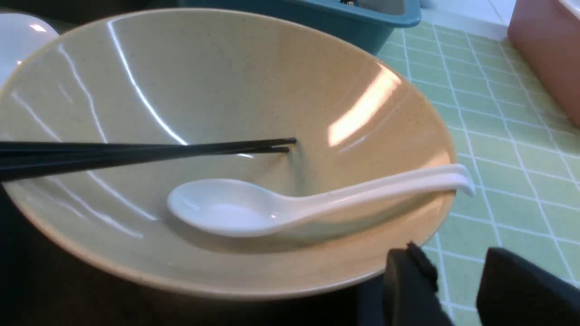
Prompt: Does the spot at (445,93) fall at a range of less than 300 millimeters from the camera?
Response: No

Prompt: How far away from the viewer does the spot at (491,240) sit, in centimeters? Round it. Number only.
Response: 30

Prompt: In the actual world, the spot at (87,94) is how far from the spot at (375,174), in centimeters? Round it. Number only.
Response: 17

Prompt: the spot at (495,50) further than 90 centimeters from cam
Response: No

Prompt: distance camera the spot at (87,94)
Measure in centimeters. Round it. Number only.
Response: 24

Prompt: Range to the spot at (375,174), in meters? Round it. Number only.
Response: 0.25

